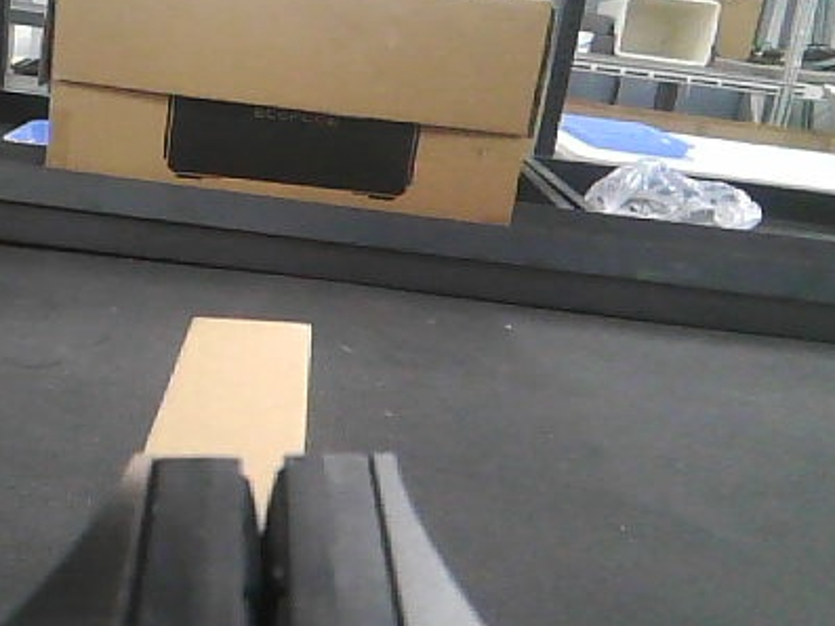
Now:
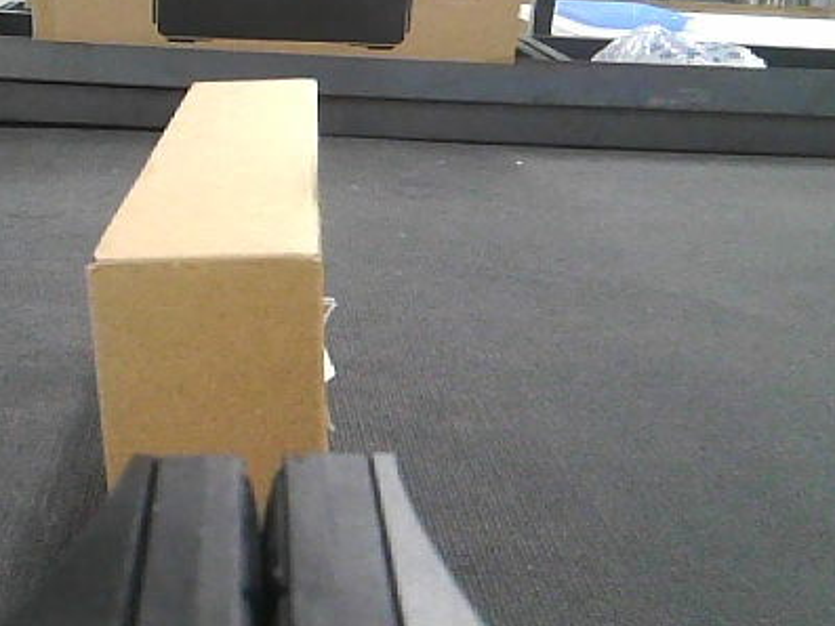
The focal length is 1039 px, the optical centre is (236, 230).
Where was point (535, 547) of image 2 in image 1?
out of view
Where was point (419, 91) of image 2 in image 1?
[416, 245]
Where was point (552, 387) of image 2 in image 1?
[519, 621]
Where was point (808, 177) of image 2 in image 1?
[790, 365]
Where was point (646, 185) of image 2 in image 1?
[631, 365]
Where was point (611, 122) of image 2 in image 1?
[601, 290]
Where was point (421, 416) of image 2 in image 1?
out of view
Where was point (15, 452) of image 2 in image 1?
out of view
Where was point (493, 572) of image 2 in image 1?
out of view
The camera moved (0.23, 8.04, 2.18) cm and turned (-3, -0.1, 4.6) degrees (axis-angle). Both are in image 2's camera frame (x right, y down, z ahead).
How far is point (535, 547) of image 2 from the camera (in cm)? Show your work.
In image 1: out of view, so can't triangulate
Estimated depth ~ 39.0 cm
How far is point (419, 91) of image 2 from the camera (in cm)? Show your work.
In image 1: (416, 245)
Lens distortion: small
Without the rotation = (416, 245) rotated by (3, 0.1, -4.6) degrees = (416, 176)
Parallax in y = 176 - 91 = 85 px
Pixels from centre = 176 - 230 = -54 px
Depth = (focal length * move down - pixels from centre * move ahead) / parallax = (1039 * 8.04 - (-54) * 2.18) / 85 = (8353.56 - (-117.72)) / 85 = 8471.28 / 85 = 99.7 cm
